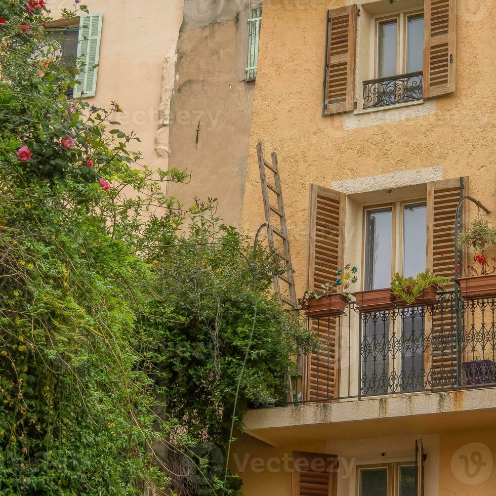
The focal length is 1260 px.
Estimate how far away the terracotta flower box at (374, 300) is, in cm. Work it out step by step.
Endpoints: (356, 302), (394, 298)
Actual span ~ 35.6 cm
Apparent span = sqrt((394 - 356)**2 + (302 - 298)**2) = 38 px
Depth = focal length * actual span / apparent span = 1260 * 35.6 / 38 = 1180.4 cm
